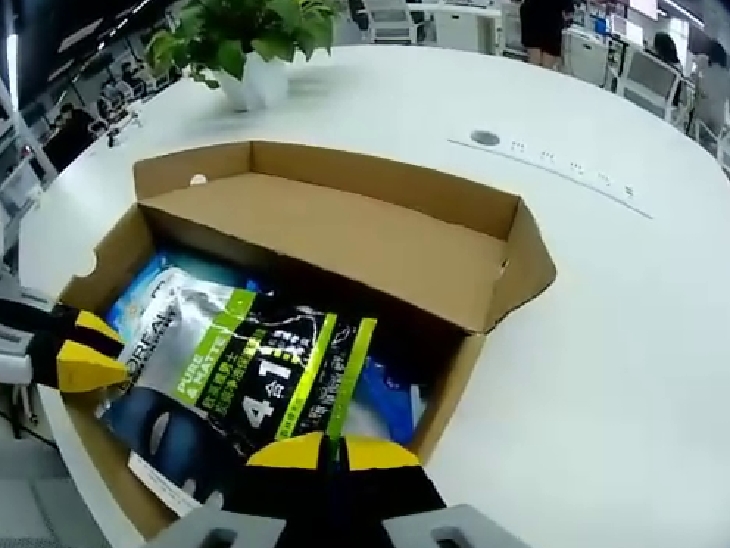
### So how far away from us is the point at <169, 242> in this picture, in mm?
The camera is 245 millimeters from the point at <169, 242>.

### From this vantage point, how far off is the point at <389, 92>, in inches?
Depth: 19.7 inches.

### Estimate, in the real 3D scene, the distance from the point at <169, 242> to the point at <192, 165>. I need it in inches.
It's about 3.4 inches.

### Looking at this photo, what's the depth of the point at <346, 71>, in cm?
62.9 centimeters, roughly.

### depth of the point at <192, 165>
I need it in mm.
269 millimeters from the camera.

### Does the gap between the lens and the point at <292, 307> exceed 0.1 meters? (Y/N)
Y

